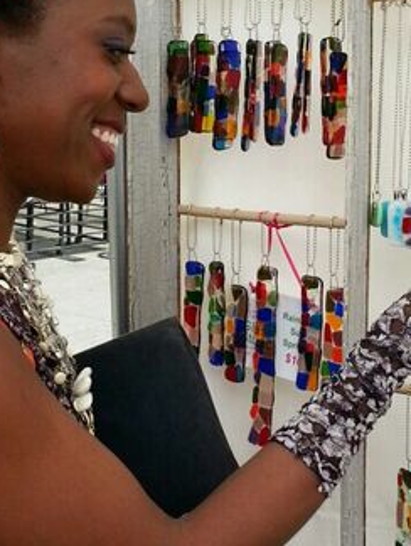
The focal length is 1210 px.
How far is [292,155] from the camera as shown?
1.59 metres

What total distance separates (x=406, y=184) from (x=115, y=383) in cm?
49

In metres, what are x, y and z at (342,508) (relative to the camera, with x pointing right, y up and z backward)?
(0.16, -0.27, -1.39)

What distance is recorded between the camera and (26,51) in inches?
38.3

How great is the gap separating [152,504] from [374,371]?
0.76ft

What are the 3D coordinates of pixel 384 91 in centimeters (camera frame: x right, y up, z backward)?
(22, 22, -150)

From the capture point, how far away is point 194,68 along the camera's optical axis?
152 cm

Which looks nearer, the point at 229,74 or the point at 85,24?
the point at 85,24

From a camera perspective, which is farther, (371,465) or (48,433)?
(371,465)

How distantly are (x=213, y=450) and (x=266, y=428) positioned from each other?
13.4 inches

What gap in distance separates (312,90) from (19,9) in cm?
62

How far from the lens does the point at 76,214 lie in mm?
7625

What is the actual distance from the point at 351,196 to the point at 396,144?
0.19 m

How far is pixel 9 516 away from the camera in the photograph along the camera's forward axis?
34.3 inches

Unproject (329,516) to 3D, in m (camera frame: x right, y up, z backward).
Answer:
(0.17, -0.34, -1.66)

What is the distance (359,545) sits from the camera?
1382 mm

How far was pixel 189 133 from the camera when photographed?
5.49 ft

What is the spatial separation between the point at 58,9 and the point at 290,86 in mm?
587

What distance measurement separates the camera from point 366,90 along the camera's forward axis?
134cm

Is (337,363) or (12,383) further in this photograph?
(337,363)

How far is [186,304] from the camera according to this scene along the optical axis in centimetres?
164
